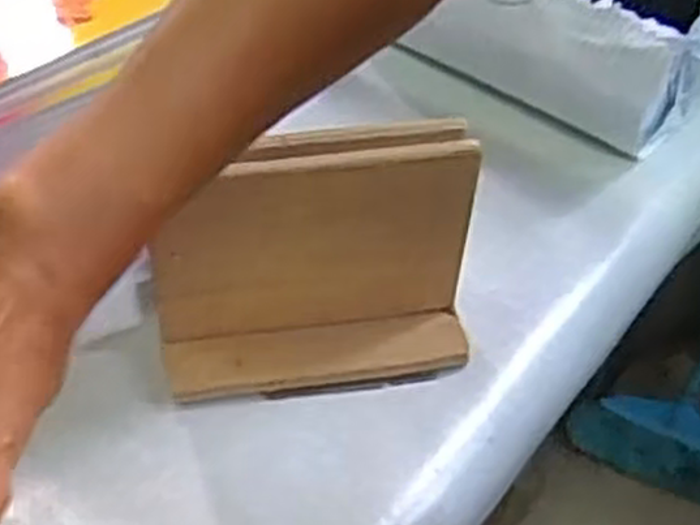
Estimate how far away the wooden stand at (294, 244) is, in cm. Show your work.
Edges: (149, 259), (464, 259)
True size ≈ 15.5 cm
Apparent size = 464 - 149 = 315 px
Focal length ≈ 970 px
Distance from the camera = focal length · true size / apparent size = 970 · 15.5 / 315 = 47.7 cm
